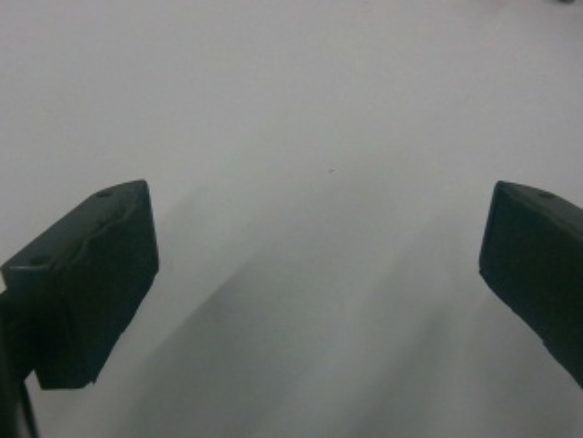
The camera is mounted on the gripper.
- farther one between the surface at [46, 199] and the surface at [266, 422]: The surface at [46, 199].
- the surface at [485, 73] camera distance: 16.0 cm.
- the surface at [319, 44] distance from viewpoint: 17.2 cm.
- dist the surface at [265, 318] to the surface at [438, 210]: 6.5 cm.
- farther object (the surface at [101, 128] | the surface at [265, 318]): The surface at [101, 128].
